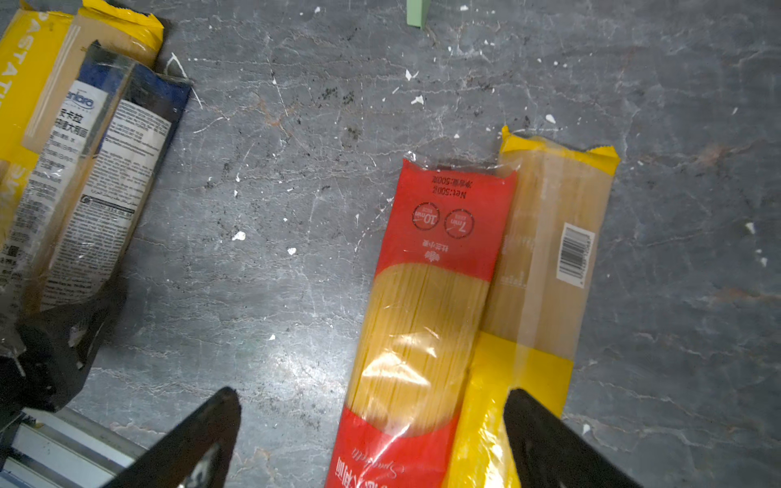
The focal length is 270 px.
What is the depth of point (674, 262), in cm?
20.8
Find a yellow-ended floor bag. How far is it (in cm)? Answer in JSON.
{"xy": [546, 270], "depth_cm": 18.3}
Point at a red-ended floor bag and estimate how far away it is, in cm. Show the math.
Position in the image: (427, 317)
Edge pixels: (365, 316), (473, 343)
Size in pixels = √((473 − 365)² + (343 − 316)²) = 111 px
Actual size ≈ 8.0 cm
Distance = focal length × actual size / size in pixels = 270 × 8.0 / 111 = 19.5 cm
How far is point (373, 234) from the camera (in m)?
0.235
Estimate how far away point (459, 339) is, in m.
0.189
